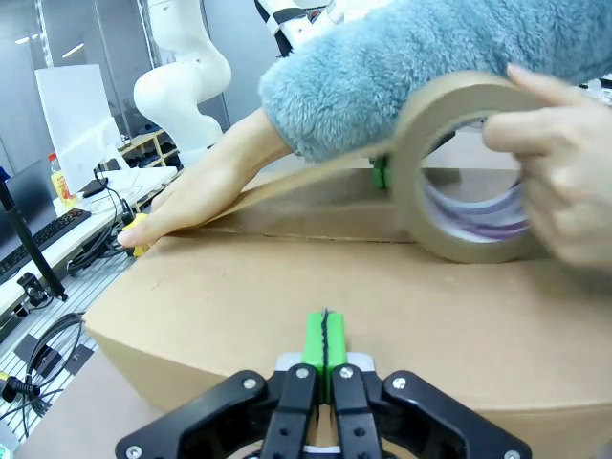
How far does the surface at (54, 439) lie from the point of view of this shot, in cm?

22.0 cm

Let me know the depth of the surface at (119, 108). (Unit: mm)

2731 mm

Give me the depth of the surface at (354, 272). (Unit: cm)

21.1 cm

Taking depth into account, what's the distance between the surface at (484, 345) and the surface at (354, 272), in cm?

9.2 cm

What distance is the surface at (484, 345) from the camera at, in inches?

5.8 in

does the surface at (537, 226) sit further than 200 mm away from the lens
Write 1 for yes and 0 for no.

0

